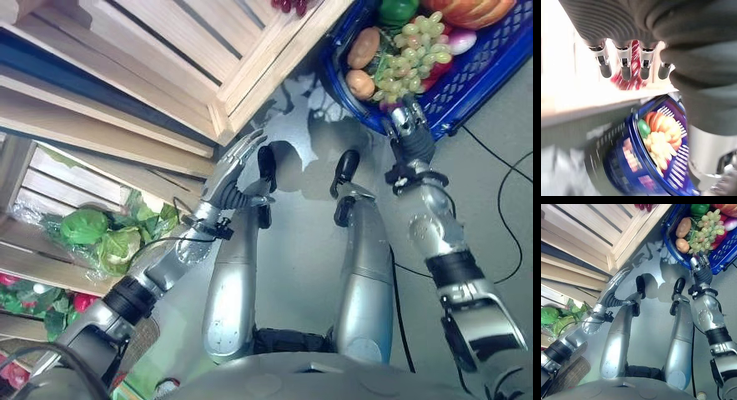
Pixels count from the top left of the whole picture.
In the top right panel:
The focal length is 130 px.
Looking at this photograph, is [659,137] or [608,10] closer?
[608,10]

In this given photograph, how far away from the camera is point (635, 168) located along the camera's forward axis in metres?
0.415

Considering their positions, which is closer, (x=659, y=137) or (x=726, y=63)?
(x=726, y=63)

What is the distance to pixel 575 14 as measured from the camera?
0.080 m

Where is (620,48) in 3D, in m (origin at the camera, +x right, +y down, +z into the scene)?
(-0.023, -0.059, 0.160)

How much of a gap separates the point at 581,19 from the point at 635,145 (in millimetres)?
359

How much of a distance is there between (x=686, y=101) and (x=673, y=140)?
0.615 m

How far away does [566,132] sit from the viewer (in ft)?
1.888

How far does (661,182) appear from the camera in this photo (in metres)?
0.357

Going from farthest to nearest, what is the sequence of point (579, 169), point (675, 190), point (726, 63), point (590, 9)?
point (579, 169) > point (675, 190) > point (590, 9) > point (726, 63)

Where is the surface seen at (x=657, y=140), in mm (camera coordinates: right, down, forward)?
(81, 185, 547)

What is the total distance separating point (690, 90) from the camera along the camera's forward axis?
0.214 ft

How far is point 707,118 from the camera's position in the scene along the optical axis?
0.224 ft

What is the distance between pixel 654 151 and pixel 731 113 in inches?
19.55

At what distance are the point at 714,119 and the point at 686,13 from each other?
50 mm

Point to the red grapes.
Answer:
(633, 82)

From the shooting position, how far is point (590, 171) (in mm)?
563

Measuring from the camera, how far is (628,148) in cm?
42.7
